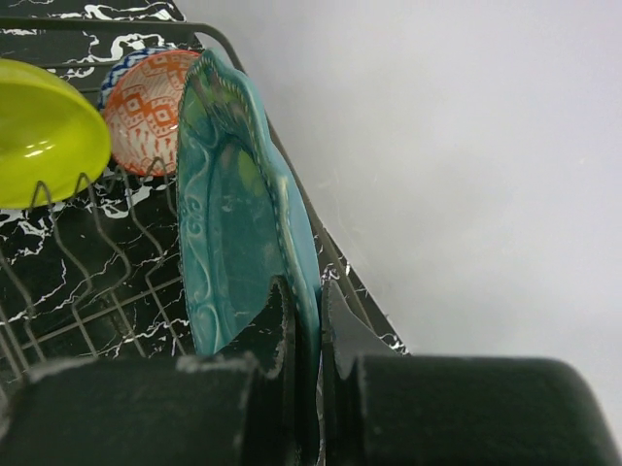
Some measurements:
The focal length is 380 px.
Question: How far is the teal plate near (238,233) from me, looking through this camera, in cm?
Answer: Its depth is about 19.4 cm.

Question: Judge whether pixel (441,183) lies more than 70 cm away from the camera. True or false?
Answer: false

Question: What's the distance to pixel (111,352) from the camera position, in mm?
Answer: About 322 mm from the camera.

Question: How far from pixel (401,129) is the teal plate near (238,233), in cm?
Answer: roughly 23.2 cm

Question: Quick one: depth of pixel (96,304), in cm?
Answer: Close to 32.5 cm.

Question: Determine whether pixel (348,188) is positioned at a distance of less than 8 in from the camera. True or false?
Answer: false

